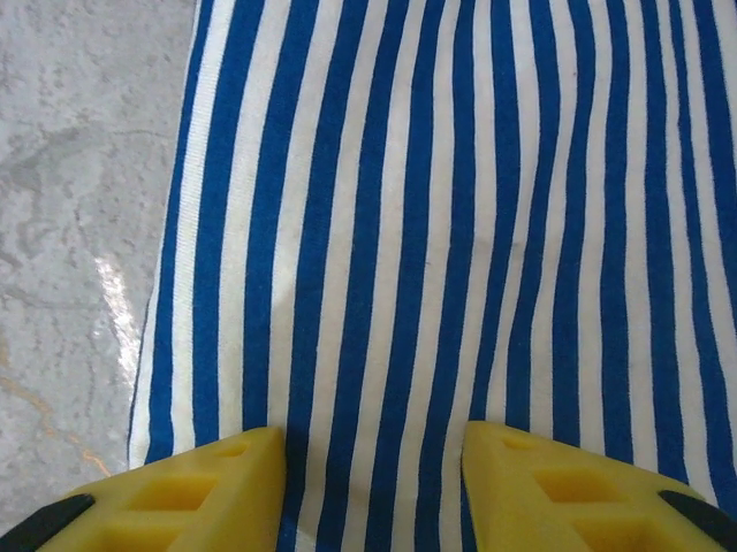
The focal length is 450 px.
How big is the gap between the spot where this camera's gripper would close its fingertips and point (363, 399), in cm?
1.0

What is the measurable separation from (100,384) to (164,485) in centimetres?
4.9

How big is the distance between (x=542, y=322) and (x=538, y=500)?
49 mm

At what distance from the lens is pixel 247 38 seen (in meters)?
0.093

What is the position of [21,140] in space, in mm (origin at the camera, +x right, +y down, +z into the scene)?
(-93, -36, 119)

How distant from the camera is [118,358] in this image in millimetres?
109

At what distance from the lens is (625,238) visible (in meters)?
0.104

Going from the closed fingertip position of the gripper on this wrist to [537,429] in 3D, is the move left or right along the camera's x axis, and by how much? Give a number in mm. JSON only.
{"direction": "right", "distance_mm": 36}

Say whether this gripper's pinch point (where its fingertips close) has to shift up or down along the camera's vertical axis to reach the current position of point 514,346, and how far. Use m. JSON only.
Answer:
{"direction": "up", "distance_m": 0.019}

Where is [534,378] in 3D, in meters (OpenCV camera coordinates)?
(0.037, 0.023, 0.101)

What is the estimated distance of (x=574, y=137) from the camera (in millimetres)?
104

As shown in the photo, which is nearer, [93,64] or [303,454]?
[303,454]

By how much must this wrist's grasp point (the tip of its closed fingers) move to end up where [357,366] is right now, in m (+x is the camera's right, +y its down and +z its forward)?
(-0.004, -0.016, 0.004)

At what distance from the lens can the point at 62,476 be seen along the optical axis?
0.103m

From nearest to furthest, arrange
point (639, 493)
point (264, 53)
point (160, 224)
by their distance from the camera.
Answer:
point (639, 493) < point (264, 53) < point (160, 224)

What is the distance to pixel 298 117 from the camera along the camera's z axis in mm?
95

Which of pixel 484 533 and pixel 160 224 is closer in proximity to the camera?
pixel 484 533

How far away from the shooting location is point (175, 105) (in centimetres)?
12.2

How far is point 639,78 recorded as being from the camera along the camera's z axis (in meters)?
0.106

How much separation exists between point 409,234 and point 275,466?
54 millimetres

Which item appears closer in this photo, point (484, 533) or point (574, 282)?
point (484, 533)

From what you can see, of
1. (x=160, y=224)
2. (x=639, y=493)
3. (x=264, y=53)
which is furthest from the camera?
(x=160, y=224)

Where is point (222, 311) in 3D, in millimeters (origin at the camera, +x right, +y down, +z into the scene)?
(-31, 7, 95)

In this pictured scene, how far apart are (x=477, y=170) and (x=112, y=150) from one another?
9.5 cm

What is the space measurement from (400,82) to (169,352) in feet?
0.253

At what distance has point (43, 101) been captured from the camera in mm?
121

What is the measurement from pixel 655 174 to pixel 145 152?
129 mm
